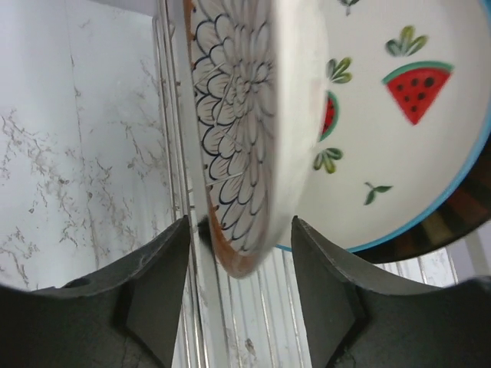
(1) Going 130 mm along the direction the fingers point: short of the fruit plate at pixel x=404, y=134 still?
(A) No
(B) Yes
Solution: (A) No
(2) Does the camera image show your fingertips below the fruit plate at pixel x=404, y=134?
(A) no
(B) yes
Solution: (B) yes
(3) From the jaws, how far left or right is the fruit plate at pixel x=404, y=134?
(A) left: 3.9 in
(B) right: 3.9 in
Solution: (B) right: 3.9 in
